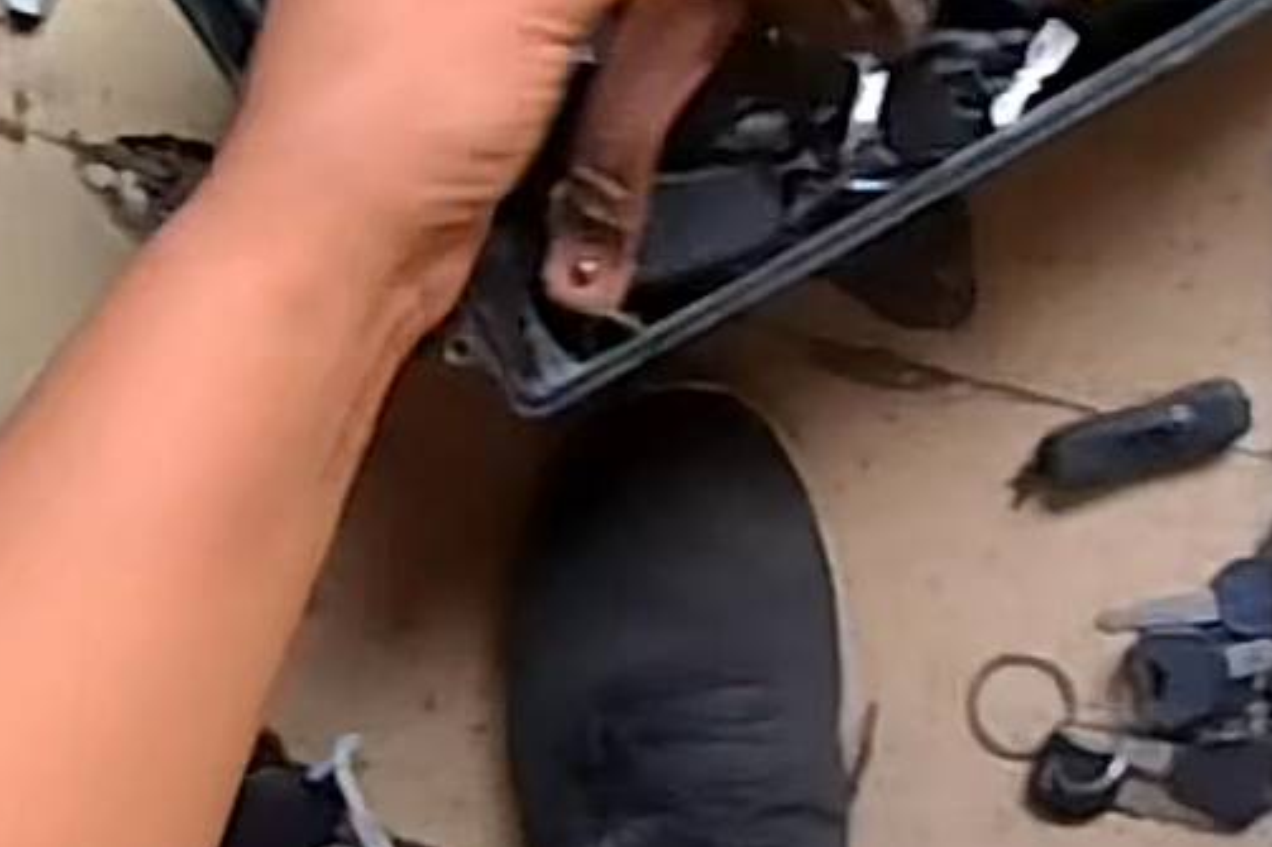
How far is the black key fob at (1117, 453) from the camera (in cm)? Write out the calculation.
Endpoints: (1011, 484), (1254, 410)
Actual size ≈ 7.4 cm
Size in the image = sqrt((1254 - 1011)^2 + (484 - 410)^2) = 254 px
Focal length ≈ 1850 px
Distance from the camera = focal length * actual size / size in the image = 1850 * 7.4 / 254 = 53.9 cm
